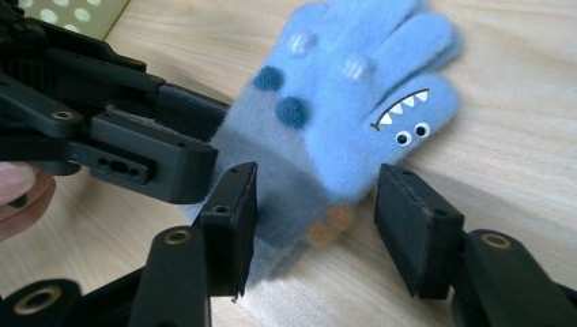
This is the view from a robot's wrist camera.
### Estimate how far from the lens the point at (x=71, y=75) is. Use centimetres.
13.2 centimetres

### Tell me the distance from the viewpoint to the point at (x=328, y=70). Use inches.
4.9 inches

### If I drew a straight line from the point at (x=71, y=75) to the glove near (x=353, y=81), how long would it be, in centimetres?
12.4 centimetres

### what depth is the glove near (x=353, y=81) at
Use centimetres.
11.7 centimetres

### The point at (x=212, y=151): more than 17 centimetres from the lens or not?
no

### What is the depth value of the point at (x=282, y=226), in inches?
4.5 inches

